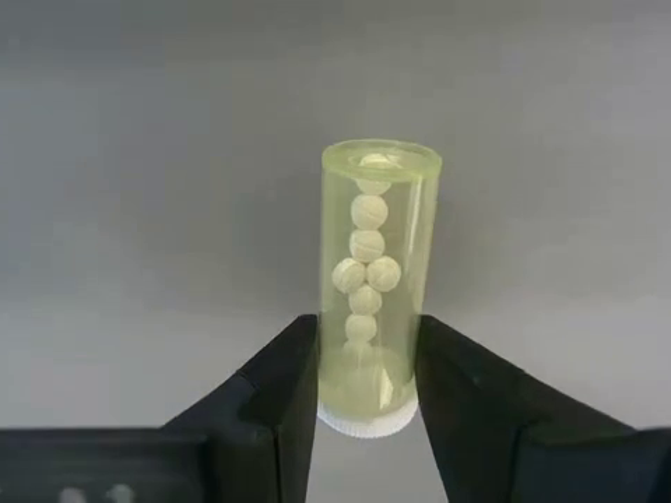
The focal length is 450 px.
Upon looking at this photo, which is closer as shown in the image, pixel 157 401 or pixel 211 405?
pixel 211 405

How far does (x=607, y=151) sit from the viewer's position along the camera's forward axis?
0.108 m

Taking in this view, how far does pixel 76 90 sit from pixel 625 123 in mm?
125

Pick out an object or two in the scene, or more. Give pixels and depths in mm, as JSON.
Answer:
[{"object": "yellow-green bottle", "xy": [373, 266], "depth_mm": 93}]

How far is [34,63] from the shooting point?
0.317 feet

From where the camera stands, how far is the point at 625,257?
0.122 metres

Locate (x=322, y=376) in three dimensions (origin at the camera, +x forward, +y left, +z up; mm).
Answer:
(101, 3, -28)

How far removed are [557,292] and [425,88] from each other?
0.068m

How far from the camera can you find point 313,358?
0.085m

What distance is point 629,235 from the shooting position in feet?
0.390

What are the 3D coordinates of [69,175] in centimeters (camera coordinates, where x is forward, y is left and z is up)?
(10.9, 6.5, 1.9)

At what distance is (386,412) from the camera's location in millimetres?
100

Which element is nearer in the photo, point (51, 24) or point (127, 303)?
point (51, 24)

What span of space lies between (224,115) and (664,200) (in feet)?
0.361

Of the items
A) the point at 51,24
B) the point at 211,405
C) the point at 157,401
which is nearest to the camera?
the point at 211,405

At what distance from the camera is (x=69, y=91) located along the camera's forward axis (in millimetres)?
100

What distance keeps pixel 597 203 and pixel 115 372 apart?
14.5cm

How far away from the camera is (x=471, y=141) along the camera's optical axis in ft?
0.350
